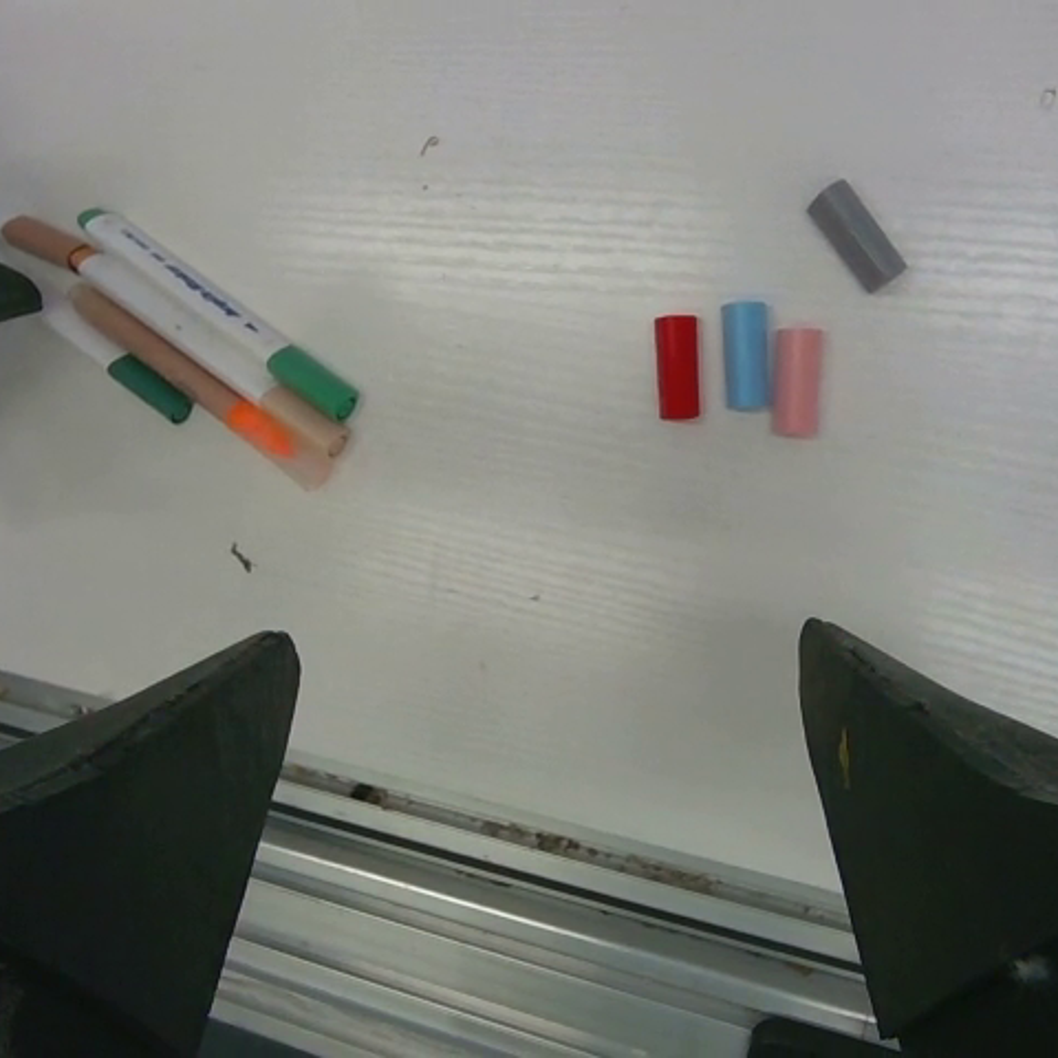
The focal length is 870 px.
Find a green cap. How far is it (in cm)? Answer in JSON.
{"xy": [126, 369], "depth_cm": 31.1}
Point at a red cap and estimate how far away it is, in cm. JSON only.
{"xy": [675, 331], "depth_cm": 25.6}
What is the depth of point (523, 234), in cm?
27.1
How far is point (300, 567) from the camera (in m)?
0.314
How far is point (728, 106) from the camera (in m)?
0.248
